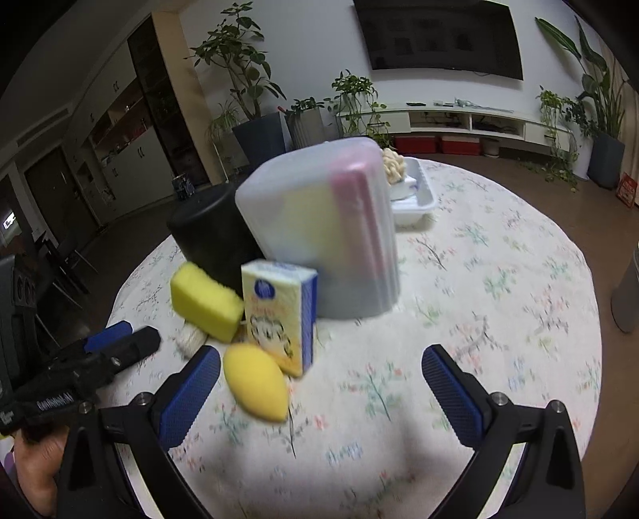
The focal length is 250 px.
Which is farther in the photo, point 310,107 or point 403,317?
point 310,107

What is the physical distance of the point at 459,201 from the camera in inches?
11.29

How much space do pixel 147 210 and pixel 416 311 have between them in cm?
358.2

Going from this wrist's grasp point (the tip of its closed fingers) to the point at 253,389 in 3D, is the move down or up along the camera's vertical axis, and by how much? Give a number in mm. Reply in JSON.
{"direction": "down", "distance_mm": 31}

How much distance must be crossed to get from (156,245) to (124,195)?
2099 millimetres

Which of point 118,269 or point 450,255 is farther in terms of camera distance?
point 118,269

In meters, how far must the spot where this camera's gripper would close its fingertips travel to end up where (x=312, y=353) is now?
0.048

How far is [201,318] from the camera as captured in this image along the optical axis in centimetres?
18.8

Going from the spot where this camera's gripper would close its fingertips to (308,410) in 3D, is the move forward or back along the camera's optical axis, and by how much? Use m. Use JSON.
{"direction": "forward", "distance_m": 0.020}

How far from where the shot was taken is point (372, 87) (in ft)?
4.688

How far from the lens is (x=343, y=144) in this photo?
143 mm

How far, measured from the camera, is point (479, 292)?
18.1 cm

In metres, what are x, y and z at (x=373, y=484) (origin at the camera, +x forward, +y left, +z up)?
(0.103, -0.031, -0.121)

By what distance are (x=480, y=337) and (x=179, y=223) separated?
0.812ft

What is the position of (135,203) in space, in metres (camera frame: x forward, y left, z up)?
(2.685, 2.692, 1.078)

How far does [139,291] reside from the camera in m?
0.310

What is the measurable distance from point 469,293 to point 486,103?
86.80 inches

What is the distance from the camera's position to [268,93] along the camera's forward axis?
64.48 inches

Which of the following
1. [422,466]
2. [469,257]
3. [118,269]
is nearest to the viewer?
[422,466]

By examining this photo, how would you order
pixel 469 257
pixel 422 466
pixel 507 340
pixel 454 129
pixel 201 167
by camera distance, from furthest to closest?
pixel 201 167 > pixel 454 129 > pixel 469 257 > pixel 507 340 > pixel 422 466

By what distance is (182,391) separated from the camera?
7.2cm

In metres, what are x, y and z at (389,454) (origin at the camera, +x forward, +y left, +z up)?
(0.115, -0.041, -0.107)

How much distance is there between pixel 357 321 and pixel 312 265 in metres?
0.061

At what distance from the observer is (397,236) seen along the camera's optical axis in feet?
0.854

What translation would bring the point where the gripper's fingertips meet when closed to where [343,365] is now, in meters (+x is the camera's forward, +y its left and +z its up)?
(0.041, -0.015, -0.027)

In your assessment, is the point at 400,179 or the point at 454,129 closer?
the point at 400,179

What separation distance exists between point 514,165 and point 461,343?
2057mm
